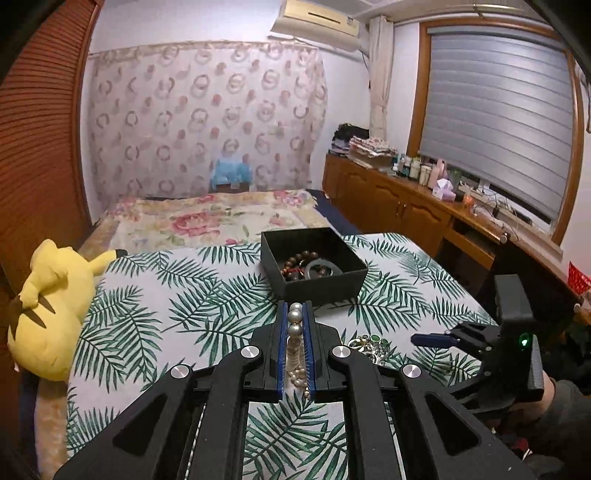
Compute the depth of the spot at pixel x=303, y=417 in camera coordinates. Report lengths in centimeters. 18.5 cm from the camera.
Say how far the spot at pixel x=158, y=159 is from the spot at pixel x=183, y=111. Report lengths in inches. They're about 19.1 in apart.
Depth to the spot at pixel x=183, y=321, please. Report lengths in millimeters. Approximately 264 mm.
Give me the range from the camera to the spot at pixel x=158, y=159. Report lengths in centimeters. 164.9 cm or so.
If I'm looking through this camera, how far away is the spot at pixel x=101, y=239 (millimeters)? About 769 mm from the camera.
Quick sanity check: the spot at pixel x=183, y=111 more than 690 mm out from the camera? yep
